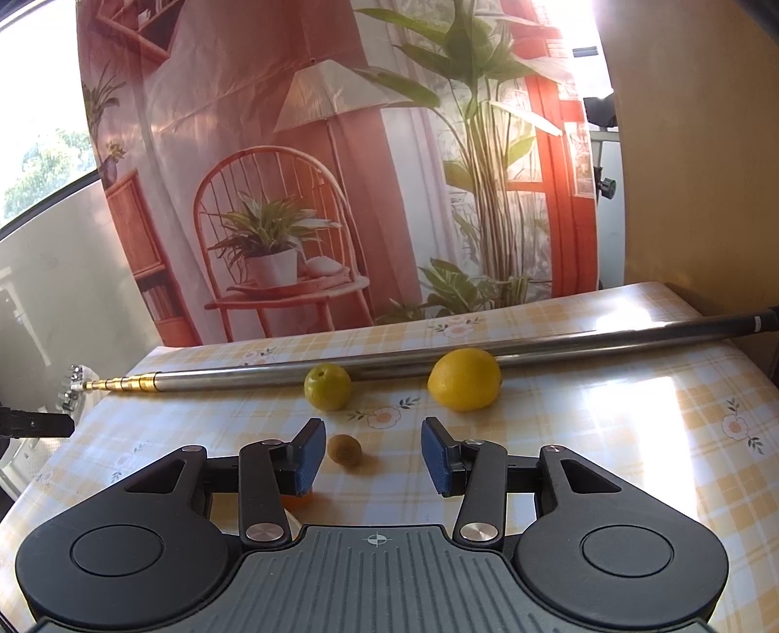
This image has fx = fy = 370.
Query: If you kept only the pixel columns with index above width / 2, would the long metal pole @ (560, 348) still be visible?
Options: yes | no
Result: yes
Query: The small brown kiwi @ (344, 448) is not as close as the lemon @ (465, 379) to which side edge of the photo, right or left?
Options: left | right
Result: right
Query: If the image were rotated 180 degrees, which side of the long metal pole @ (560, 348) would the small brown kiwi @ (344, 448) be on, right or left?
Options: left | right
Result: right
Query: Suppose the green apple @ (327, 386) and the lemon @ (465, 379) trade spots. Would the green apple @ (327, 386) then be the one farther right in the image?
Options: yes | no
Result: yes
